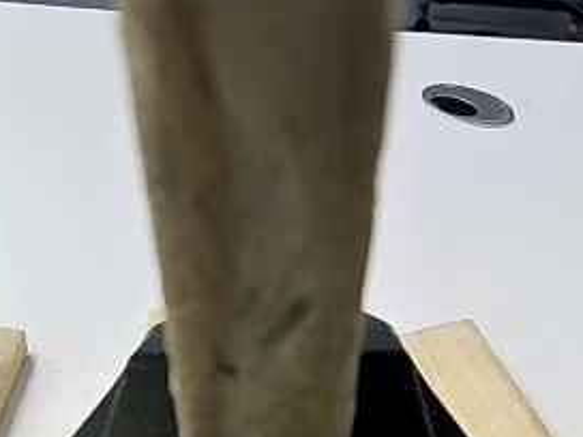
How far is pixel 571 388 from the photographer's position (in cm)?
22.4

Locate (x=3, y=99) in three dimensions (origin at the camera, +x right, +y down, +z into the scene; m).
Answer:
(-0.144, -0.059, 0.329)

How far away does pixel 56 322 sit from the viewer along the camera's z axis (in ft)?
0.695

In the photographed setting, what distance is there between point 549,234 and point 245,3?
294 mm

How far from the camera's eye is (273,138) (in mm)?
43

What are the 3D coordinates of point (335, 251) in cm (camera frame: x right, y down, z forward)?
(0.3, 0.3, 4.8)

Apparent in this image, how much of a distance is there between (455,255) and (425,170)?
0.236ft

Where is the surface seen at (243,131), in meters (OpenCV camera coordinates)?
(-0.003, -0.006, 0.043)

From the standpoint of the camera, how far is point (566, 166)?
0.368m

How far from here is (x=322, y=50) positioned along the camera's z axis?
4.1 cm

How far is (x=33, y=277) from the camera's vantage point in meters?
0.227

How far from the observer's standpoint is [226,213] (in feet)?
0.150

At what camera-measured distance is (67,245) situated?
0.245 m

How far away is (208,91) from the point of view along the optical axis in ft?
0.137

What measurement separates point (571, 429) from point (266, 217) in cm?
20.0

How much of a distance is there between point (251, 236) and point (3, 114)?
306 mm

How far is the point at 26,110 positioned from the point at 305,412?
0.306 m
